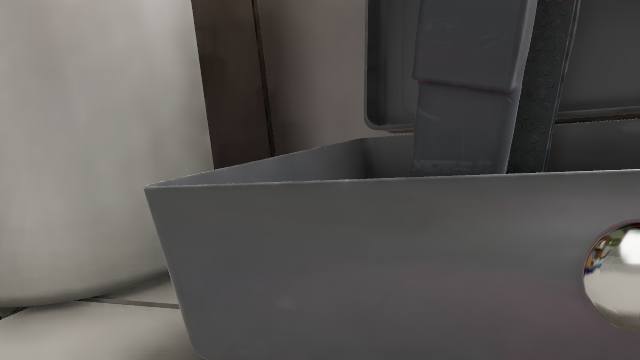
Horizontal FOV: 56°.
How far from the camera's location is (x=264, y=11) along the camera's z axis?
448mm

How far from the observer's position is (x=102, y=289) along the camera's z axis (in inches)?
10.31

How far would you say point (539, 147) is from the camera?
22.4 cm

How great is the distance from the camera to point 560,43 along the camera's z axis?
0.700 feet

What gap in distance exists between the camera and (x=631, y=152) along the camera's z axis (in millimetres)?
257

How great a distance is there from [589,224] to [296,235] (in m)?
0.065

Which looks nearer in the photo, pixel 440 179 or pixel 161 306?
pixel 440 179

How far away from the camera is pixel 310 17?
432mm

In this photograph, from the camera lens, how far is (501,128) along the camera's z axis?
14.7 cm

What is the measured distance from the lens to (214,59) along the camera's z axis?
475 millimetres

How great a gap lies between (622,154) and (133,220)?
8.45 inches

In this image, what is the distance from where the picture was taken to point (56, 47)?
0.803 ft

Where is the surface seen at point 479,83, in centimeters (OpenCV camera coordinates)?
(3.8, -2.3, 14.3)

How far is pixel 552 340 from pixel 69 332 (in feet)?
0.579

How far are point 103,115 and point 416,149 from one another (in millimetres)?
153

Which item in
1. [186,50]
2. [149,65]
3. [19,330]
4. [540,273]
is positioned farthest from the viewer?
[186,50]

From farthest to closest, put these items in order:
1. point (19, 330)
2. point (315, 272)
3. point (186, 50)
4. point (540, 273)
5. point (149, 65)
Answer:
point (186, 50), point (149, 65), point (19, 330), point (315, 272), point (540, 273)

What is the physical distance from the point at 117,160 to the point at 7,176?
44 millimetres

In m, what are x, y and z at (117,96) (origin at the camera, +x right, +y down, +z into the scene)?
(-0.087, -0.036, 0.258)

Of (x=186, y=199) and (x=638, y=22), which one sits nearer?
(x=186, y=199)

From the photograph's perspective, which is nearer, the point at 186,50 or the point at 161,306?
the point at 161,306

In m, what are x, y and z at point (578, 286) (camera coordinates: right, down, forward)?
(0.052, 0.021, 0.120)

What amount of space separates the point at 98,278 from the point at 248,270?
131 millimetres
